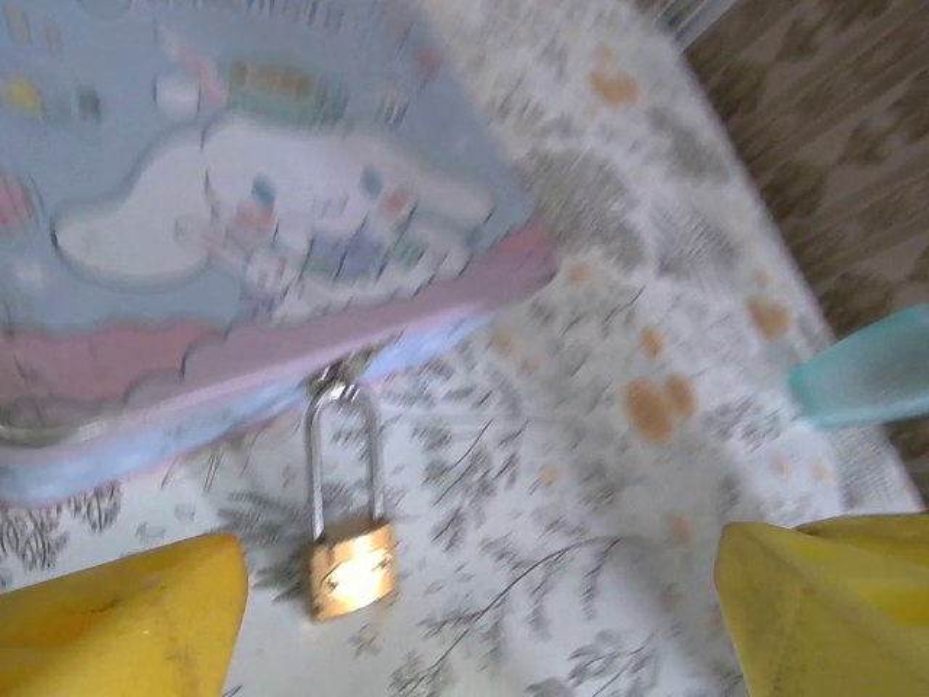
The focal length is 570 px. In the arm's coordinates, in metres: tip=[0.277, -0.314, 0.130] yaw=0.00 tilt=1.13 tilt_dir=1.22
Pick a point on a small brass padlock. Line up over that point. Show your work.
Small brass padlock: pixel (350, 552)
Spot straight below the gripper: (264, 625)
Gap right in the image ≈ 0.017 m
Gap up in the image ≈ 0.020 m
Image right, in the arm's axes = (cos(yaw), sin(yaw)) = (cos(0.00), sin(0.00)) = (1.000, 0.000)
Image up, in the arm's axes = (-sin(yaw), cos(yaw)) = (0.000, 1.000)
Move = gap right × image right + gap up × image up = 0.017 × (1.000, 0.000) + 0.020 × (0.000, 1.000) = (0.017, 0.020) m
Goal = tip + move = (0.277, -0.314) + (0.017, 0.020) = (0.294, -0.294) m
Distance to move = √(0.017² + 0.020²) = 0.026 m
Already lined up (within 0.02 m)? 0.026 ≥ 0.02, so no
